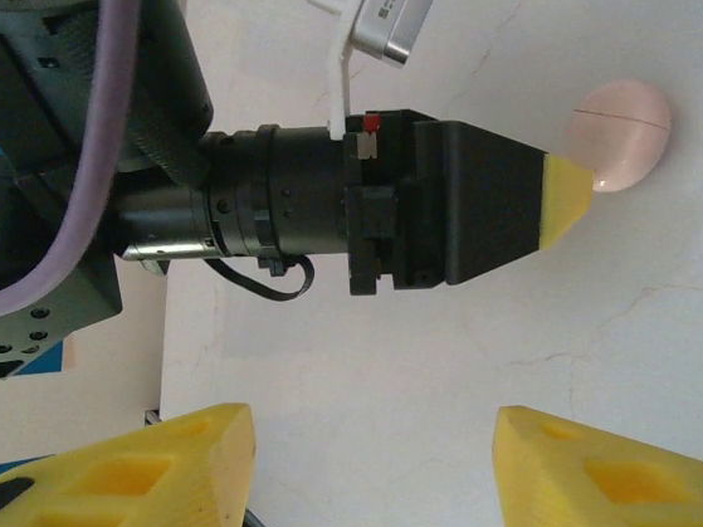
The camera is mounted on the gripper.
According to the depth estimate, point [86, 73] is 5.5 inches from the camera.
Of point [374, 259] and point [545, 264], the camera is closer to point [374, 259].
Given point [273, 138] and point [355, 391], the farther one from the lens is point [355, 391].
